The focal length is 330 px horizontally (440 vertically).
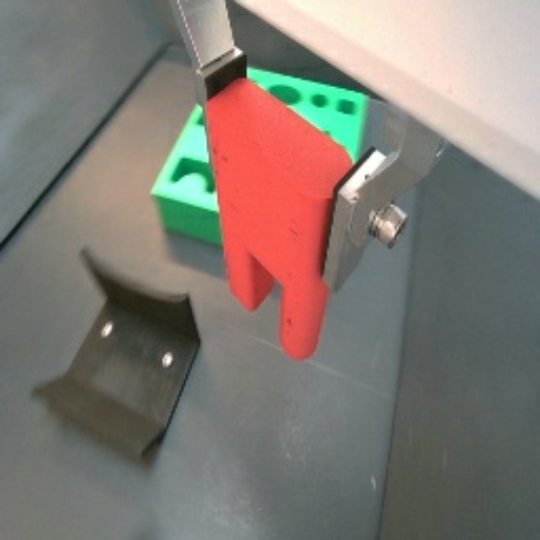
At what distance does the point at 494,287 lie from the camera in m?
0.304

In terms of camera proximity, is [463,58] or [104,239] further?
[104,239]

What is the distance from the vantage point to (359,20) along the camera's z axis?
0.072 meters

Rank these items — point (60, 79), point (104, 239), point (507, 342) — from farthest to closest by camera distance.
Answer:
point (60, 79), point (104, 239), point (507, 342)

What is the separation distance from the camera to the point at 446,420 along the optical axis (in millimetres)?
279

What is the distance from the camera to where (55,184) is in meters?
0.475

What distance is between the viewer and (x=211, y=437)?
0.319 m

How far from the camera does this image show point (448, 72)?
6.2 centimetres

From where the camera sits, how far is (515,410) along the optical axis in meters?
0.245

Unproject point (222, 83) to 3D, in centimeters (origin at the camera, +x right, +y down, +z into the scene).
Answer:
(-1.7, -5.8, 13.5)

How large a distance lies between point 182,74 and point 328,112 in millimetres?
291

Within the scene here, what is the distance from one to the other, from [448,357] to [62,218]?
0.483 m

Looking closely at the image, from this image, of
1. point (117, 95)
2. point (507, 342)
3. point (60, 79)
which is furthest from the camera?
point (117, 95)

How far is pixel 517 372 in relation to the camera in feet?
0.839

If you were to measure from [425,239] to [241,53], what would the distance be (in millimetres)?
340

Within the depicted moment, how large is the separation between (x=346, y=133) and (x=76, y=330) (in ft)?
1.252

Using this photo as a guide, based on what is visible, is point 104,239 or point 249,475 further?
point 104,239

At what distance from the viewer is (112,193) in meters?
0.466

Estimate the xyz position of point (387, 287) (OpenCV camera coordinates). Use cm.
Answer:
(14.8, 1.6, 39.3)

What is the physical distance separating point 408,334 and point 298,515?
179mm

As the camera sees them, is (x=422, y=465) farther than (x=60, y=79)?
No

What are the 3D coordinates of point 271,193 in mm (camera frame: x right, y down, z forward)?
(3, -22, 125)

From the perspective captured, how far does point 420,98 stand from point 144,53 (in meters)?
0.650
